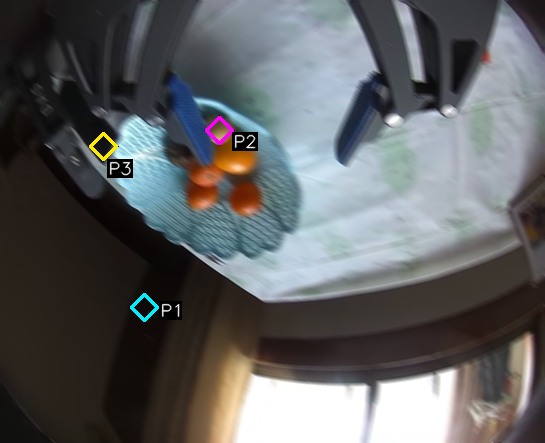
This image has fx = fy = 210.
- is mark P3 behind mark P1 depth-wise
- No
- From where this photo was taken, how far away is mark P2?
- 155 millimetres
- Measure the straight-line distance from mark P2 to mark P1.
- 1994 millimetres
